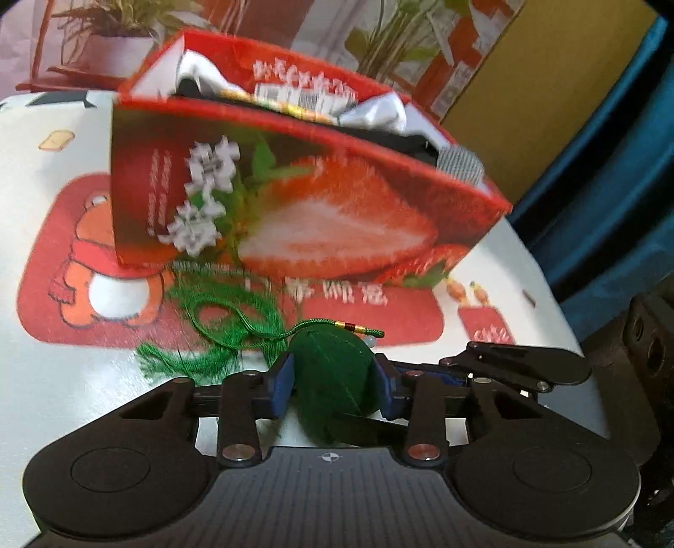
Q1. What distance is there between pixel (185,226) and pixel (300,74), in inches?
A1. 9.9 inches or so.

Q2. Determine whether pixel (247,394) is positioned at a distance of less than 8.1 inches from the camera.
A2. yes

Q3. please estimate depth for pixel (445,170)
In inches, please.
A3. Pixel (445,170) sits about 10.0 inches away.

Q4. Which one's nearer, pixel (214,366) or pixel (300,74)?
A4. That would be pixel (214,366).

